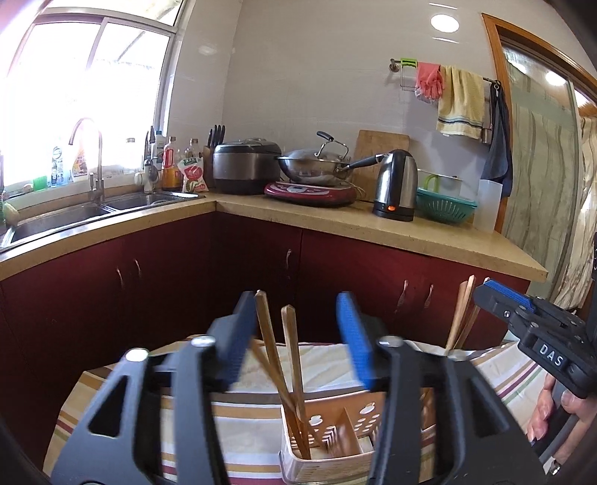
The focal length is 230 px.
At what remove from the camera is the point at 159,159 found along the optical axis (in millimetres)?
953

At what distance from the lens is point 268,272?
2.524 feet

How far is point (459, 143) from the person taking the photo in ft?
2.710

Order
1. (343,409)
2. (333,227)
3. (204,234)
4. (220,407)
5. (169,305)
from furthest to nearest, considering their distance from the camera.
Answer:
(204,234), (169,305), (333,227), (220,407), (343,409)

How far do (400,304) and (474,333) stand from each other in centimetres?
29.1

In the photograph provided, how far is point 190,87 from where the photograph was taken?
3.523ft

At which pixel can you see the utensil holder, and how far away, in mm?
[327,437], 195 mm

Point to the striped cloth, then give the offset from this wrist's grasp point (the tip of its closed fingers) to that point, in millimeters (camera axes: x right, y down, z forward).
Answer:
(239, 414), offset (-86, 216, 124)

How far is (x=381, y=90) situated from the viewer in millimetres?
923

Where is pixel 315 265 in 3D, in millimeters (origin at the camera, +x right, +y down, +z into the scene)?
(50, 72, 678)

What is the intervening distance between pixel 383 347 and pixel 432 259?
55.3cm

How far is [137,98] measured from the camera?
2.884 feet

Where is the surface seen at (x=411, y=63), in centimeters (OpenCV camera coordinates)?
(53.6, -84.3, 74.8)

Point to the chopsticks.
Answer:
(291, 358)

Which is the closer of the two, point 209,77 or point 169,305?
point 169,305

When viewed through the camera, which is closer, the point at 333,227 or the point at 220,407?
the point at 220,407

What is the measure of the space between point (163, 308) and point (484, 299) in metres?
0.803

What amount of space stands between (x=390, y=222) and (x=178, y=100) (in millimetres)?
1315

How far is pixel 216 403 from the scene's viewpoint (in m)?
0.268

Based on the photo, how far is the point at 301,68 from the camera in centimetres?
106.4
